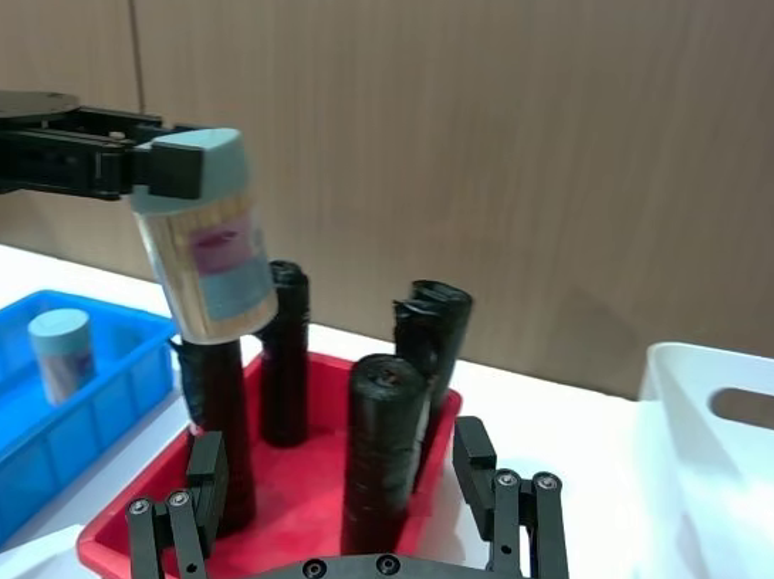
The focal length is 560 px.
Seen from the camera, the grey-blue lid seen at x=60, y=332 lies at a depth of 19.3 inches.
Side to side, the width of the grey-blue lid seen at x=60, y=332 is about 1.9 inches.
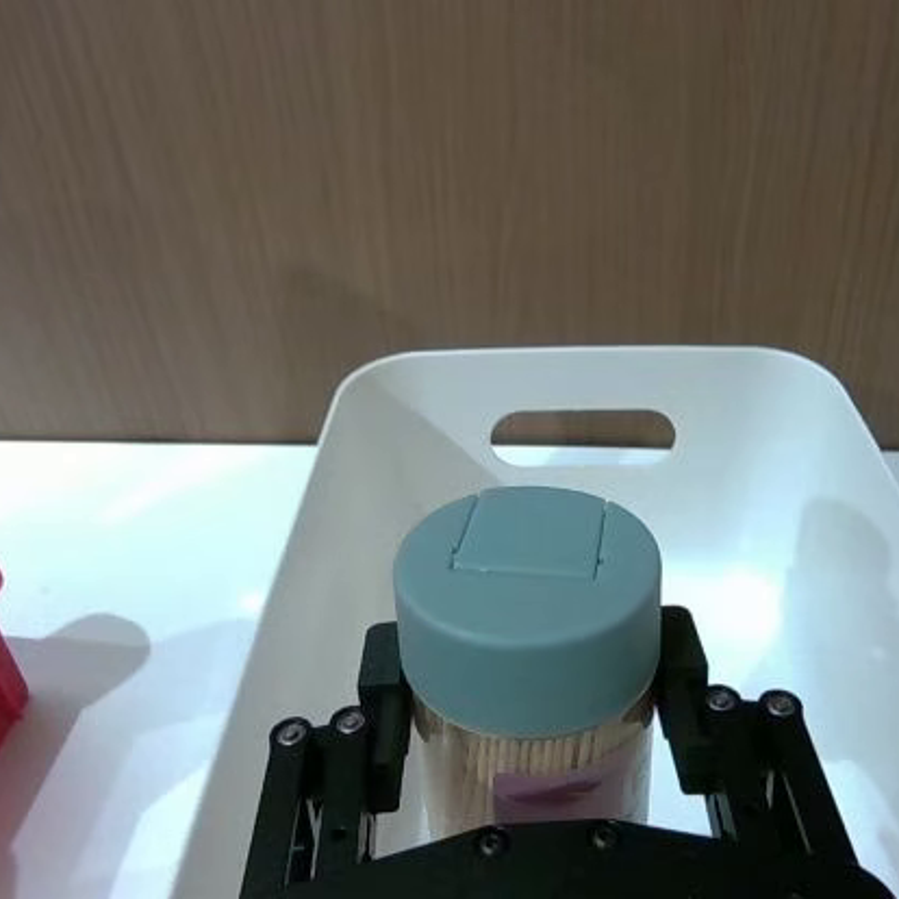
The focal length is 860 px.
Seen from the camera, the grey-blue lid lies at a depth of 5.4 inches.
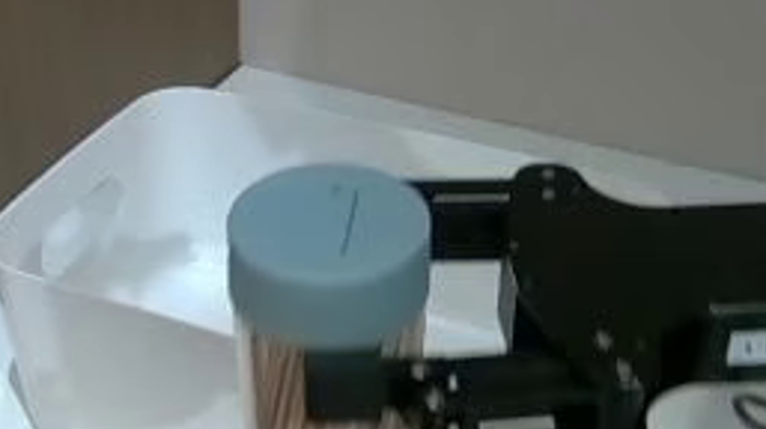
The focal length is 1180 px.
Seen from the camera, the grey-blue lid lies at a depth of 11.1 inches.
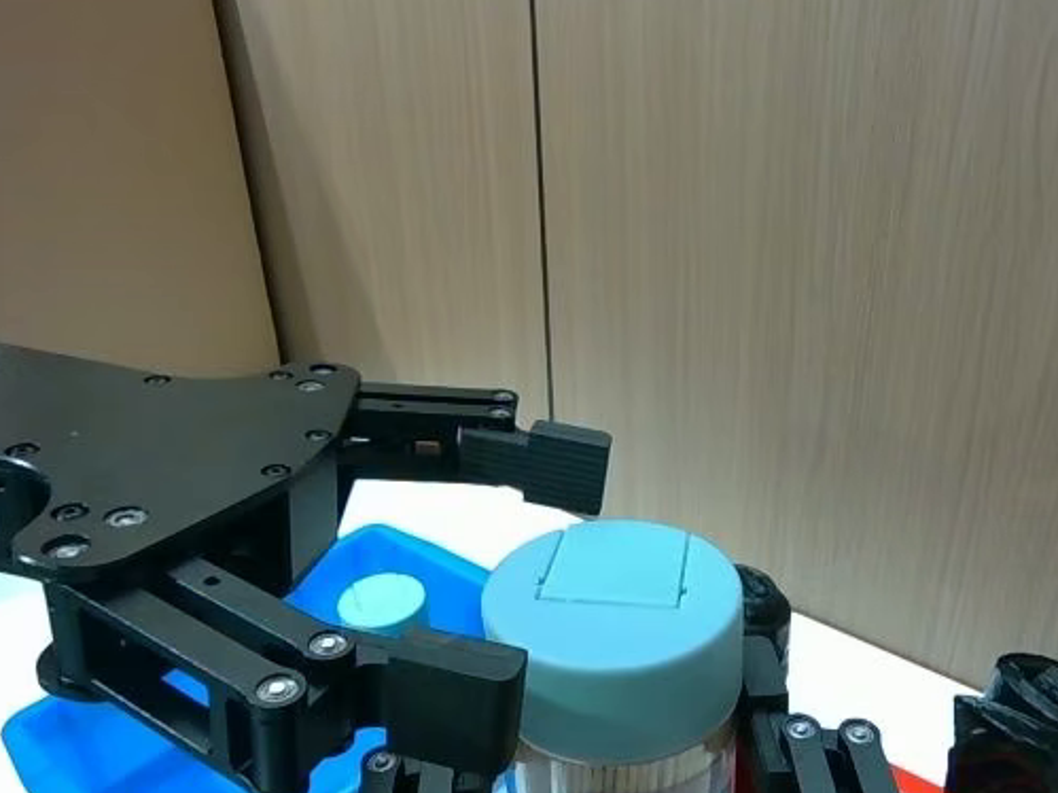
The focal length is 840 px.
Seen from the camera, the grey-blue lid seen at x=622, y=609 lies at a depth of 5.4 inches.
